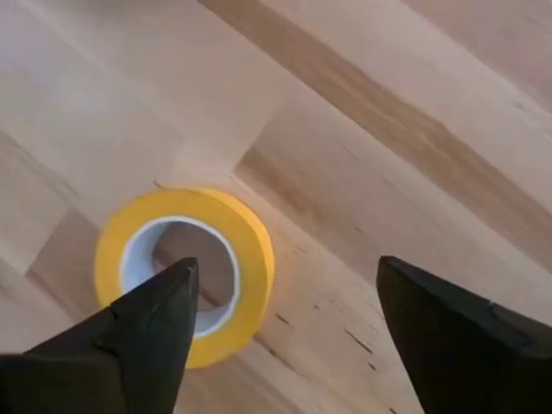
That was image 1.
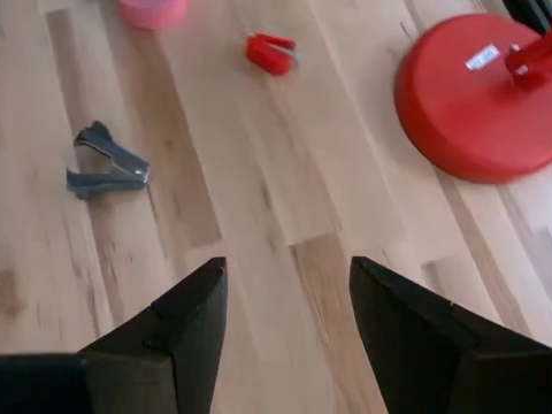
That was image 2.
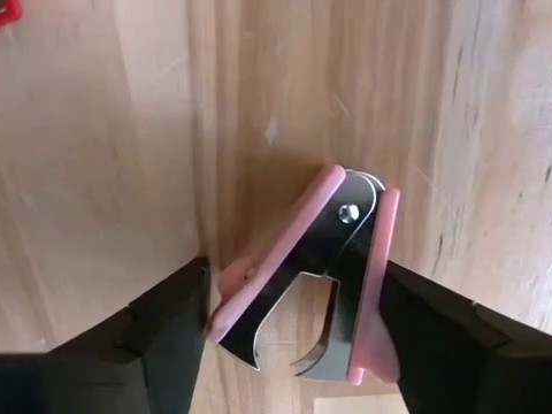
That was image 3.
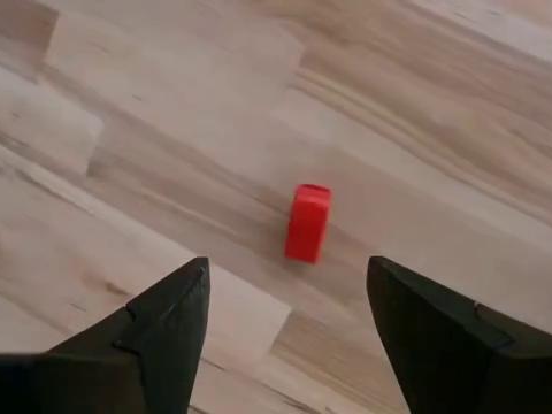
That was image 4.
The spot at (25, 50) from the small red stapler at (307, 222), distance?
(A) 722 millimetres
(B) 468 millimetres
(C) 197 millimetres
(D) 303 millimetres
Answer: C
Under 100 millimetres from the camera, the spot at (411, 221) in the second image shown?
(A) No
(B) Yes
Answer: A
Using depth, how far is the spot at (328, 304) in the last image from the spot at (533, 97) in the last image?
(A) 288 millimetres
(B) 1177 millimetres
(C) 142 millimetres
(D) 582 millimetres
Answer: C
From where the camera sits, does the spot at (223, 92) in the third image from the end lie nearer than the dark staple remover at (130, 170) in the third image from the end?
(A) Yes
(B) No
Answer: B
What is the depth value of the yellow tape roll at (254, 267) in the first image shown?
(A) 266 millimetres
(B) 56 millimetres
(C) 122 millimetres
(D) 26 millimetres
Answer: C
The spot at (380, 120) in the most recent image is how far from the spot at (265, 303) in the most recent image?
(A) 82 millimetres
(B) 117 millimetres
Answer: B
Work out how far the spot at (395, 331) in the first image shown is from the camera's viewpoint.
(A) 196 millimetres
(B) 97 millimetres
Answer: B
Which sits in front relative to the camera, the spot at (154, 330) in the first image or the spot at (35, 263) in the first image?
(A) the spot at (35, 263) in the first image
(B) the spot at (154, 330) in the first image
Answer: B
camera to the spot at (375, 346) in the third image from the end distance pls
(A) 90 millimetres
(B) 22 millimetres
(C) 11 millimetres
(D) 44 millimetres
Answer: A
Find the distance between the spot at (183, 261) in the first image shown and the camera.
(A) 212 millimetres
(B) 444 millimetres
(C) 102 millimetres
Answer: C
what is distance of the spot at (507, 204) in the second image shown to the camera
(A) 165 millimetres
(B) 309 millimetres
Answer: B
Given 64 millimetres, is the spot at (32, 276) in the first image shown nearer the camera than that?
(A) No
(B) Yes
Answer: A
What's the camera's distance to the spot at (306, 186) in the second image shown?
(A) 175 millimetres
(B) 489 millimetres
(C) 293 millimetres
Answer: C
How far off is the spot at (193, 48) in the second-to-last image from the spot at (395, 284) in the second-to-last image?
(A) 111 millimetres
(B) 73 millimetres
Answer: B
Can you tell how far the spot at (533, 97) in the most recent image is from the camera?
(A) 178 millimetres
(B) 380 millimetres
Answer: A
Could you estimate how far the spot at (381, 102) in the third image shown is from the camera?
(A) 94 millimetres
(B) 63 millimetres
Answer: A
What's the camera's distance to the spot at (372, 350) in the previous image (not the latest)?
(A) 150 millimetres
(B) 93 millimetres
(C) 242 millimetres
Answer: B
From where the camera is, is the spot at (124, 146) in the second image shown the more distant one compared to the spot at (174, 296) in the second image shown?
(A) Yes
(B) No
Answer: A
